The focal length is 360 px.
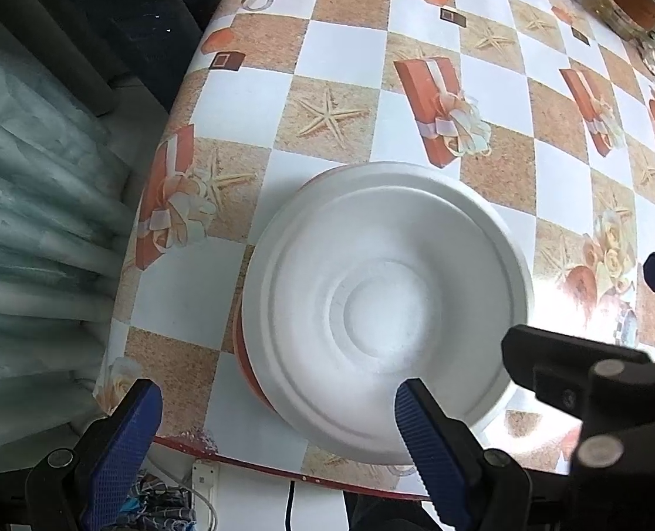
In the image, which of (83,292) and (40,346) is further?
(83,292)

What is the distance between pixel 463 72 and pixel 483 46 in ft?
0.159

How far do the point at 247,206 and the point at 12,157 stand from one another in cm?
45.7

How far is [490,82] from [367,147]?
13.3 centimetres

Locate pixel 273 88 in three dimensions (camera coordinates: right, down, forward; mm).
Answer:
(-35, -129, 238)

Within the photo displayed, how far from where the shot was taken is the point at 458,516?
63mm

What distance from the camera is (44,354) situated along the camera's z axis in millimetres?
528

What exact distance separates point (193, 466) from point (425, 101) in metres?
0.799

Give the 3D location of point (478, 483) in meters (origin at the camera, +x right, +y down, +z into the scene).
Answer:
(0.036, 0.047, 0.065)

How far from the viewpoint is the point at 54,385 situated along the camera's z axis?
0.610 meters

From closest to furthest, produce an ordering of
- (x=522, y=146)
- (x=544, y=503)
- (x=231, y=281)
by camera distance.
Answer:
(x=544, y=503) < (x=231, y=281) < (x=522, y=146)

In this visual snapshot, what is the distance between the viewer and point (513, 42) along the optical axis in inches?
10.26

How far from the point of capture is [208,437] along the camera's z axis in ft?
0.639

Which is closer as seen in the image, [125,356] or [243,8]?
[125,356]

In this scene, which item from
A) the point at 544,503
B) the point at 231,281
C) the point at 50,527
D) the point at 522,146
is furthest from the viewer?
the point at 522,146

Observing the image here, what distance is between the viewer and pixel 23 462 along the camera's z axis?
1.527 feet

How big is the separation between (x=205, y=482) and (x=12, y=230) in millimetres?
649

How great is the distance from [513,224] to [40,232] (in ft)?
2.207

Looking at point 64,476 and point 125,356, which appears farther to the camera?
point 125,356

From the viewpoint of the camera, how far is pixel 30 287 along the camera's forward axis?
489mm

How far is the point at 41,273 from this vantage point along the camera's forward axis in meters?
0.541

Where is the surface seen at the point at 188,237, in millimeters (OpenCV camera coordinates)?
(-87, -19, 215)

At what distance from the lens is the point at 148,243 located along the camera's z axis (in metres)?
0.215
